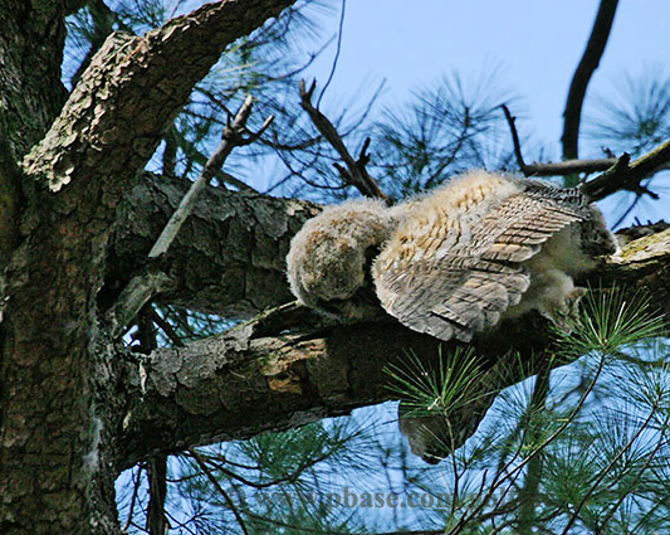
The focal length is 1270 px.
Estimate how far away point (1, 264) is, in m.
1.172
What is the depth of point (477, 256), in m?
1.342
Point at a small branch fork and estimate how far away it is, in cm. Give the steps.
Position in the image: (177, 219)
Endpoints: (112, 335), (250, 96)
Apparent size = sqrt((250 - 112)^2 + (335 - 96)^2) = 276 px
True size: about 32.7 cm
Distance from the camera = focal length * true size / apparent size = 1270 * 32.7 / 276 = 150.5 cm
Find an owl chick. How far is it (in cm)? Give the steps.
Position in the image: (455, 254)
Endpoints: (289, 264), (614, 242)
Apparent size = sqrt((614 - 289)^2 + (264 - 242)^2) = 326 px
True size: about 35.6 cm
Distance from the camera = focal length * true size / apparent size = 1270 * 35.6 / 326 = 138.7 cm
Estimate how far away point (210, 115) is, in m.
1.942
